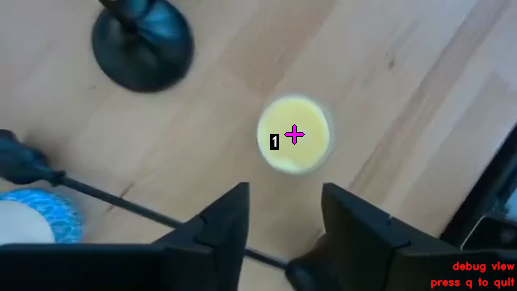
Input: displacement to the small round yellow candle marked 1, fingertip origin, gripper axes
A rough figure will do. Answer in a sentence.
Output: From the current fingertip position, the small round yellow candle marked 1 is reached by moving 11 mm to the right, 7 mm up and 63 mm forward.
